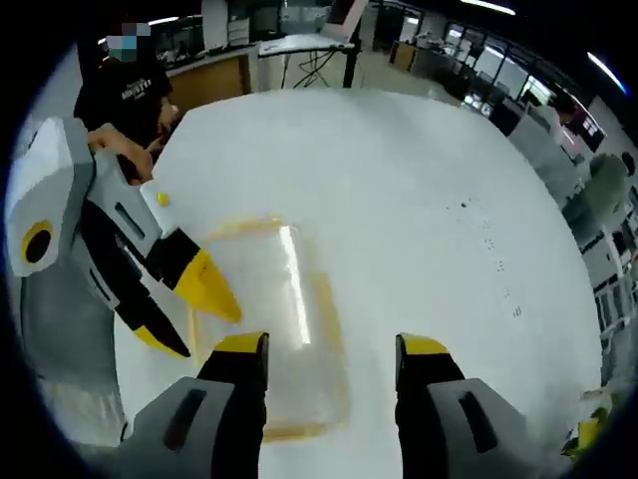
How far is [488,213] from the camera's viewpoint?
1.047 feet

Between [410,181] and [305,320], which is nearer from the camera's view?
[305,320]

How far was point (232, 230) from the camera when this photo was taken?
0.259 m

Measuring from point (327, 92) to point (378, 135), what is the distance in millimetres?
260

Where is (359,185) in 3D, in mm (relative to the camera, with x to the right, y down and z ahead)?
(48, -89, 313)

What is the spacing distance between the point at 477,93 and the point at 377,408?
17.403 ft

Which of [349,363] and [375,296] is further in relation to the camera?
[375,296]

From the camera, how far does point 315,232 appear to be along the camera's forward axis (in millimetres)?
266

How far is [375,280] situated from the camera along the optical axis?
0.240 metres

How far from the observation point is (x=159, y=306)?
7.75 inches

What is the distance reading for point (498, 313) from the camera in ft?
0.730

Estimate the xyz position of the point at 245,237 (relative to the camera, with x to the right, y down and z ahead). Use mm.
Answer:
(-105, -8, 255)

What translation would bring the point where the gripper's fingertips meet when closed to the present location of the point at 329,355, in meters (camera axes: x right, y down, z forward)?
(-0.009, 0.060, 0.068)

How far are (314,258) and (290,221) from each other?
62 mm

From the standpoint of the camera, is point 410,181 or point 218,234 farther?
point 410,181

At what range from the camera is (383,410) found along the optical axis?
0.543ft

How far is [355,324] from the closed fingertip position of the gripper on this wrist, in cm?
9.3

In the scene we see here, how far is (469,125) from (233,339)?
2.773 ft

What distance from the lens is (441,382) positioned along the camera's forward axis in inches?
2.23

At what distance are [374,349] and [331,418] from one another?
0.293 feet

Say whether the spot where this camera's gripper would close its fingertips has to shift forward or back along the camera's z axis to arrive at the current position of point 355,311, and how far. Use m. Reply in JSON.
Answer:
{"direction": "forward", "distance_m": 0.093}

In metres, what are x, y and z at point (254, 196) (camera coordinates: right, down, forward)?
(-0.106, -0.068, 0.288)

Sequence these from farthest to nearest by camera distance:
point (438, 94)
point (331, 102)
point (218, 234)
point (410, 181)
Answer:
1. point (438, 94)
2. point (331, 102)
3. point (410, 181)
4. point (218, 234)

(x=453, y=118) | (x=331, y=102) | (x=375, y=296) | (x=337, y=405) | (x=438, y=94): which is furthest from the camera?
(x=438, y=94)

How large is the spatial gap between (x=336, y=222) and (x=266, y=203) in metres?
0.101

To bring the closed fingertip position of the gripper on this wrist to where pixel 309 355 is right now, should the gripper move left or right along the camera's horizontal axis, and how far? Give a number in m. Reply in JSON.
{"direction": "left", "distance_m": 0.030}

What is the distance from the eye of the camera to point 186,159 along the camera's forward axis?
12.98 inches
